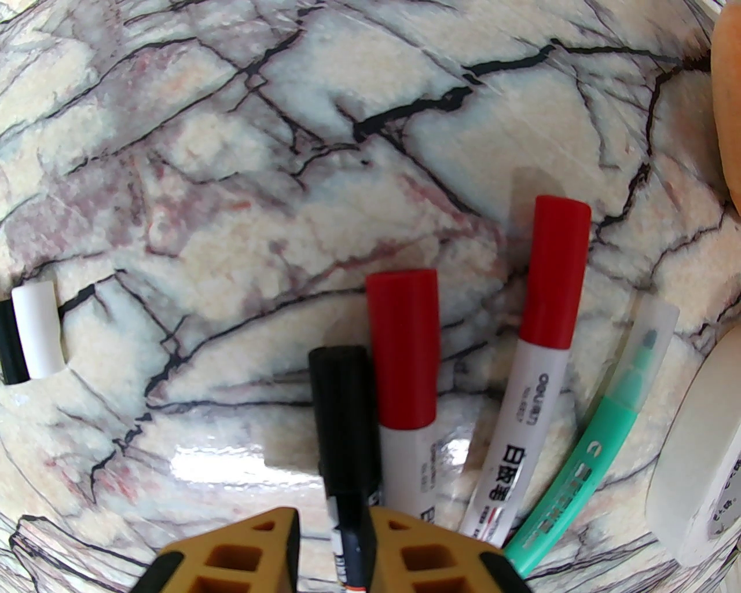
Operator: The black cap @ (340,371) width?
Robot: It measures about 0.015 m.
